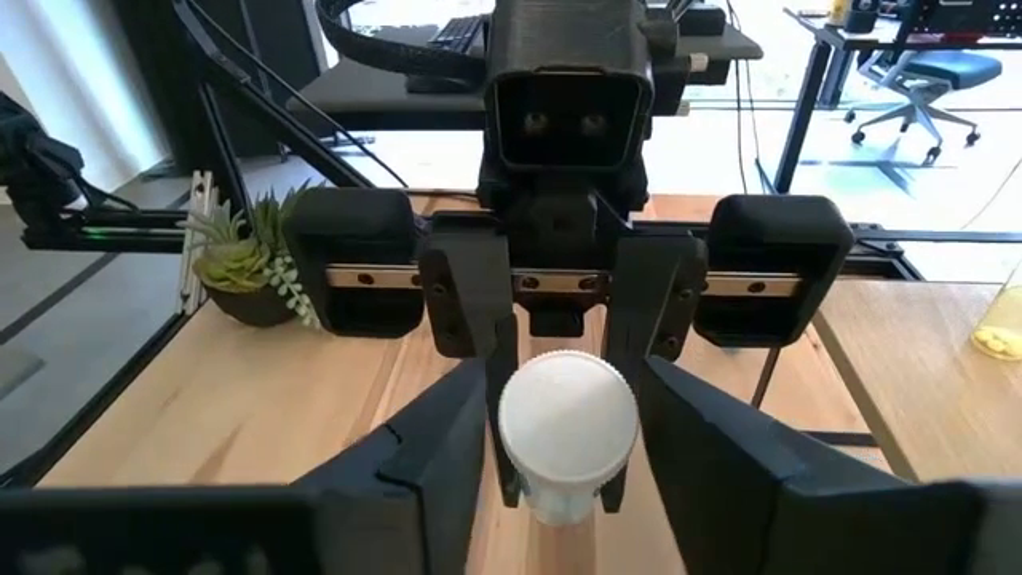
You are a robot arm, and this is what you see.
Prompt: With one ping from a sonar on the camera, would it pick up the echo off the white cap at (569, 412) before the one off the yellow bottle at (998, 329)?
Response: yes

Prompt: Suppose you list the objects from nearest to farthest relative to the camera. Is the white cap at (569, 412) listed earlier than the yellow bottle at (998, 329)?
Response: yes

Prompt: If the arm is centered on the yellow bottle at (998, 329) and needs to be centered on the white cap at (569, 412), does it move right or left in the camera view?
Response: left

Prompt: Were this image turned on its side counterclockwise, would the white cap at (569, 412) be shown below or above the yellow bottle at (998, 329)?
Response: below

